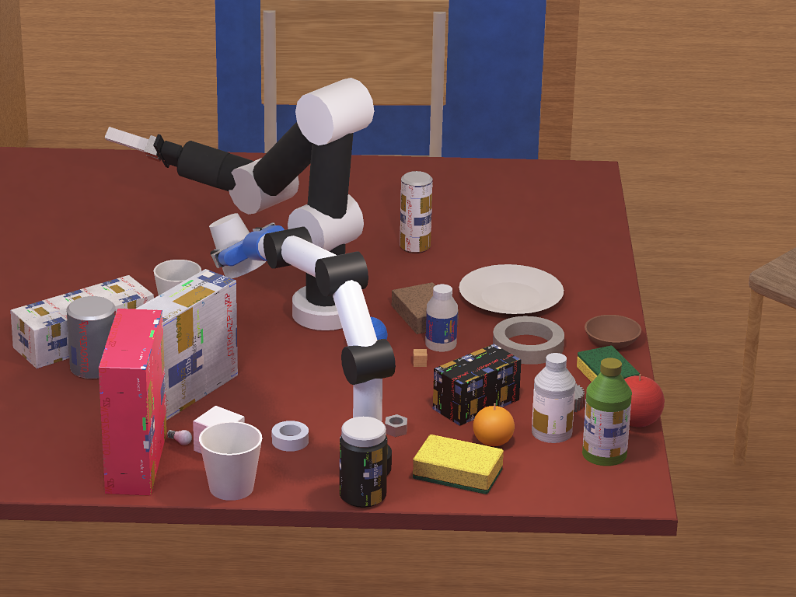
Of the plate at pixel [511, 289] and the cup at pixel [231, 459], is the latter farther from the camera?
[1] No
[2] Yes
1
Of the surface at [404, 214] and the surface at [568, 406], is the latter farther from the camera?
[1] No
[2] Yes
1
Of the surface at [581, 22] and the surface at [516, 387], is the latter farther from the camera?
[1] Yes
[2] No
2
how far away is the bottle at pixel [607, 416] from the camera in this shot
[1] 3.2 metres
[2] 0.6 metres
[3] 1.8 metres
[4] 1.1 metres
1
